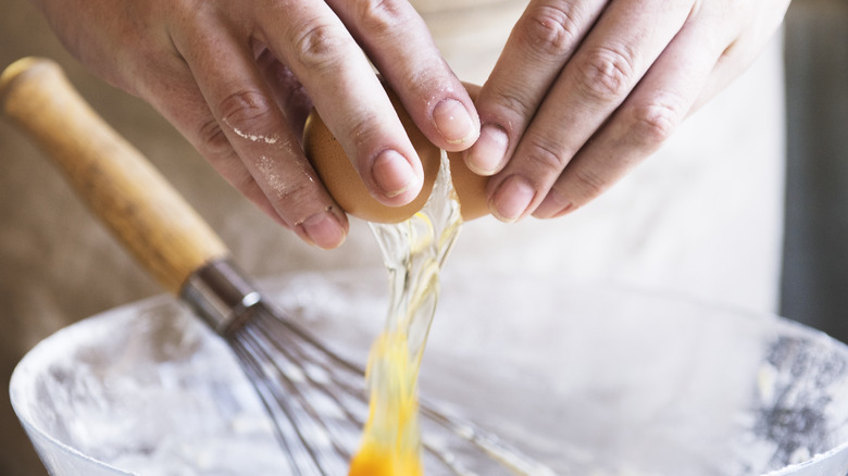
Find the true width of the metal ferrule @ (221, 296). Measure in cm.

About 2.1 centimetres.

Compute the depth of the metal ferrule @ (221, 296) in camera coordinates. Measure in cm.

About 47.6 centimetres.

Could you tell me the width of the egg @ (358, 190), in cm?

About 3.5 centimetres.

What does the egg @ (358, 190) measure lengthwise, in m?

About 0.051 metres.

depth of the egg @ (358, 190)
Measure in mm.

About 383 millimetres.

